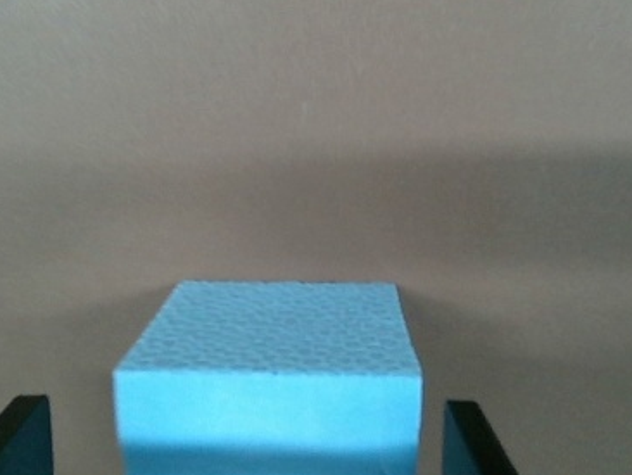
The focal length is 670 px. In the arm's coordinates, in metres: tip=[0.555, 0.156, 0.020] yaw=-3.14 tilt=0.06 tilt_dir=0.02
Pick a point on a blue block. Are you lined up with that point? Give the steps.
Blue block: pixel (265, 448)
Where the gripper would land: (254, 415)
Gap right in the image: about 0.006 m
Gap up in the image: about 0.009 m (measured parallel to the ground, though from here the point appears below the landing spot)
Image right, in the arm's axes = (cos(yaw), sin(yaw)) = (cos(-3.14), sin(-3.14)) = (-1.000, -0.002)
Image up, in the arm's axes = (-sin(yaw), cos(yaw)) = (0.002, -1.000)
Move = gap right * image right + gap up * image up = 0.006 * (-1.000, -0.002) + 0.009 * (0.002, -1.000) = (-0.006, -0.009) m
Target = tip + move = (0.555, 0.156) + (-0.006, -0.009) = (0.549, 0.147) m
Length of the move = sqrt((-0.006)^2 + (-0.009)^2) = 0.011 m
Lined up (within 0.02 m)? 0.011 < 0.02, so yes
